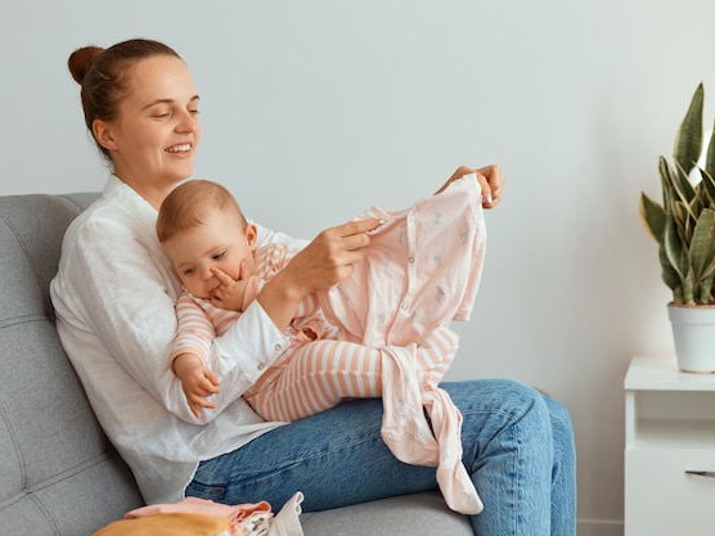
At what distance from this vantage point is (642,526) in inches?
100

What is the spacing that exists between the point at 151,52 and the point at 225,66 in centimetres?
105

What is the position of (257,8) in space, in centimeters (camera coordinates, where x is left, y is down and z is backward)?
(29, -76, -298)

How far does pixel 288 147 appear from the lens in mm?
2999

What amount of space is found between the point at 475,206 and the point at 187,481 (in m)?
0.71

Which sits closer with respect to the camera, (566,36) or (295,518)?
(295,518)

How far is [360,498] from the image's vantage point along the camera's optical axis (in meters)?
1.81

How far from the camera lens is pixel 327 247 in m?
1.78

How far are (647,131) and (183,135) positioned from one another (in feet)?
4.55

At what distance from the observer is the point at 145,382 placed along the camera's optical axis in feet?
5.84

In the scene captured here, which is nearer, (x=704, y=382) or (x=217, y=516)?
(x=217, y=516)

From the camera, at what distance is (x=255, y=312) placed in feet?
5.79

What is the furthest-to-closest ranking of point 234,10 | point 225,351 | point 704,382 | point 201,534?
point 234,10 → point 704,382 → point 225,351 → point 201,534

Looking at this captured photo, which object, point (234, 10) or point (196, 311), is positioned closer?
point (196, 311)

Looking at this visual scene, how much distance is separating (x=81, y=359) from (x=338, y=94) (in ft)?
4.52

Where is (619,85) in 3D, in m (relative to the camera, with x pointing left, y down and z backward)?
(-0.71, -0.50, -2.80)

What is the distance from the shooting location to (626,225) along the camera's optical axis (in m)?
2.83

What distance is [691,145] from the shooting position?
266cm

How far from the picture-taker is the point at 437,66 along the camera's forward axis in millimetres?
2892

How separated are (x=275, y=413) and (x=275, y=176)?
1249 millimetres

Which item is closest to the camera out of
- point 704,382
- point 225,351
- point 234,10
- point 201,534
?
point 201,534

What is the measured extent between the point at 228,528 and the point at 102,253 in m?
0.57

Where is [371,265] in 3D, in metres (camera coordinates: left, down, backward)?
(-0.02, 0.00, -1.87)
